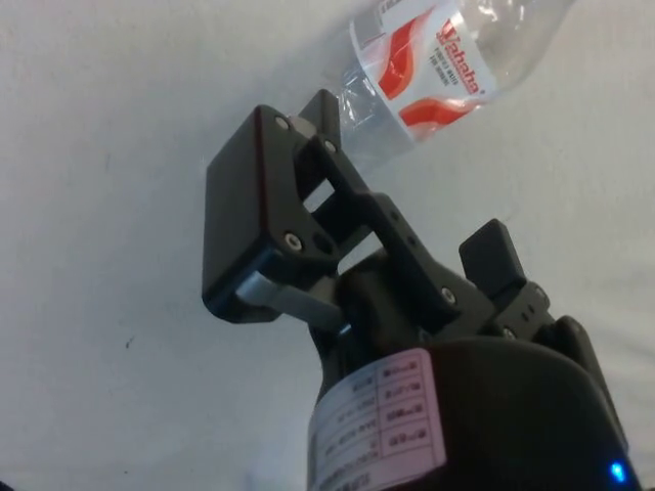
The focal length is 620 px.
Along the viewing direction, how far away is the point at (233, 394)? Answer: Approx. 555 mm
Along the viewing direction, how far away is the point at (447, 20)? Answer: Approx. 276 mm
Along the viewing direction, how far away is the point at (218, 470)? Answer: Approx. 647 mm
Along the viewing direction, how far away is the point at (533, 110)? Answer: Approx. 375 mm
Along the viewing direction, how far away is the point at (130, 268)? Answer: Approx. 439 mm
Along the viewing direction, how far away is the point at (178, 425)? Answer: Approx. 583 mm
